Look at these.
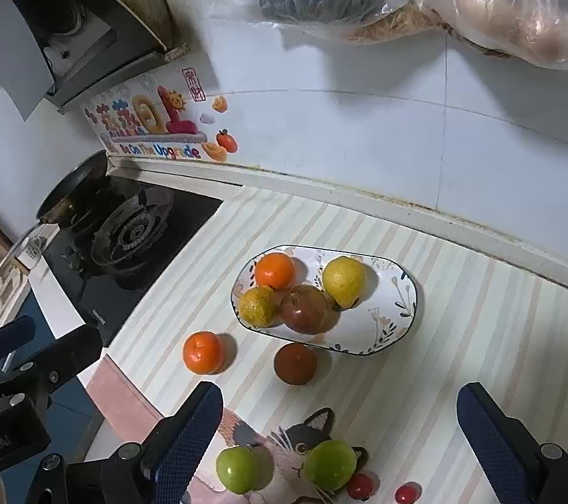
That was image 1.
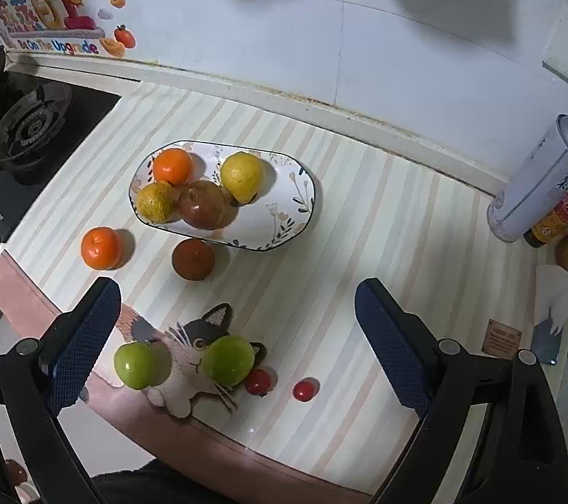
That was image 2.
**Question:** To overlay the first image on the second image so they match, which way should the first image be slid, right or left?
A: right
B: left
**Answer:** B: left

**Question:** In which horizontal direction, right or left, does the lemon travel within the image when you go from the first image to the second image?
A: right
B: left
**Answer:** B: left

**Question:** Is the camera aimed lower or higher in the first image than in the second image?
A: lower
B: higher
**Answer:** B: higher

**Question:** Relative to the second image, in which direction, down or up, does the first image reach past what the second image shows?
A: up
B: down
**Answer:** A: up

